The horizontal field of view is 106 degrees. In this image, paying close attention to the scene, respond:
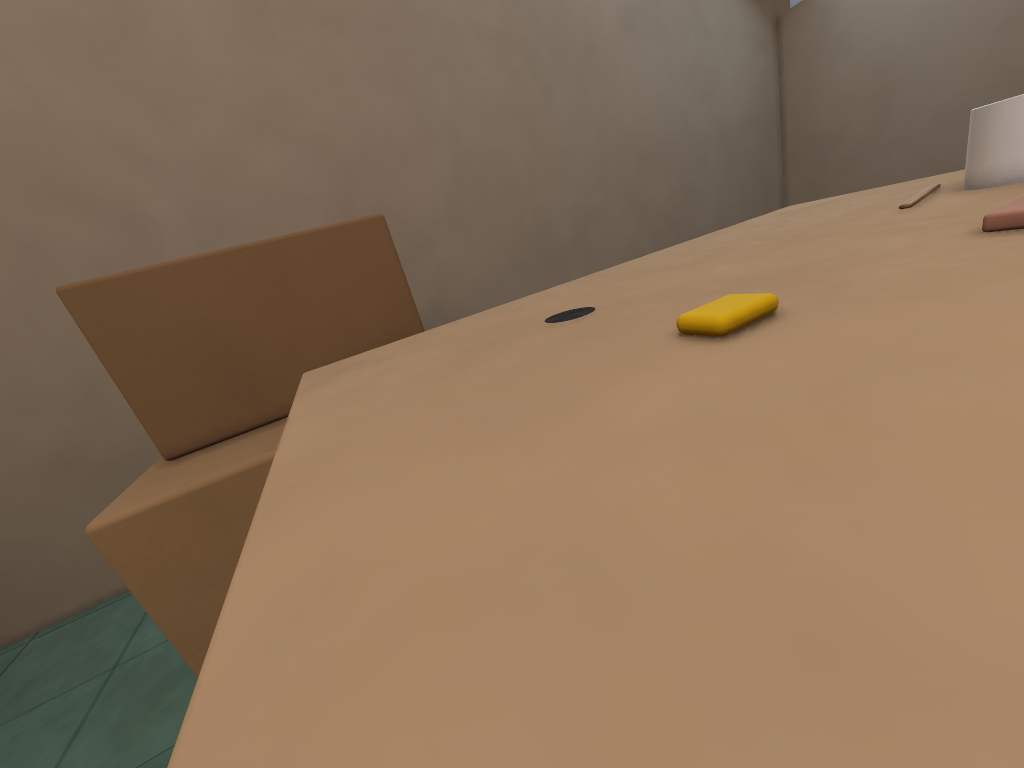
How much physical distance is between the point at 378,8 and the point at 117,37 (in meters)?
0.928

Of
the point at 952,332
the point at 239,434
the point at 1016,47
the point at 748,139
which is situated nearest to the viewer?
the point at 952,332

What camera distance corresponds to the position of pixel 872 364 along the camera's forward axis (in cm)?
25.6

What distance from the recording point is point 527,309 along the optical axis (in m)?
0.864

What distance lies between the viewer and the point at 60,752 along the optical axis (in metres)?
1.011

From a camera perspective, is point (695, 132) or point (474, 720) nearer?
point (474, 720)

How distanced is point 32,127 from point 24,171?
146mm

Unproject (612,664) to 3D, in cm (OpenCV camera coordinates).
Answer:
(3.3, 9.2, 12.7)

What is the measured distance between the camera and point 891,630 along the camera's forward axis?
0.377ft

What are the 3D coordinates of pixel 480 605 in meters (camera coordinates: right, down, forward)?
(-0.013, 0.093, 0.163)

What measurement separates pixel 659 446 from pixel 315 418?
0.435 m

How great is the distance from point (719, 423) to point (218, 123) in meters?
2.031

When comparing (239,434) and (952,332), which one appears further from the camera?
(239,434)

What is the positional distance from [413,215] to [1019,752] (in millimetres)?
2037

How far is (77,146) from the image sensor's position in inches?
52.64

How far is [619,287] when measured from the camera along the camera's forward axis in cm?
80.5

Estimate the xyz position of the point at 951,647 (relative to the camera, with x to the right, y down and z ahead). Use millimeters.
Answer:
(122, 73, 108)

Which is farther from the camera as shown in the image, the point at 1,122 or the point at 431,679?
the point at 1,122

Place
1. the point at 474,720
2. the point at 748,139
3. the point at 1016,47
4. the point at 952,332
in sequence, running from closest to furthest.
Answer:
the point at 474,720, the point at 952,332, the point at 1016,47, the point at 748,139

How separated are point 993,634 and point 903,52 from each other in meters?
3.402

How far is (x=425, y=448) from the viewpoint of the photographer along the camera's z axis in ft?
1.063

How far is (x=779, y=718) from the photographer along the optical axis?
4.07 inches

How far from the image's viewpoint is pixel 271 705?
146 millimetres
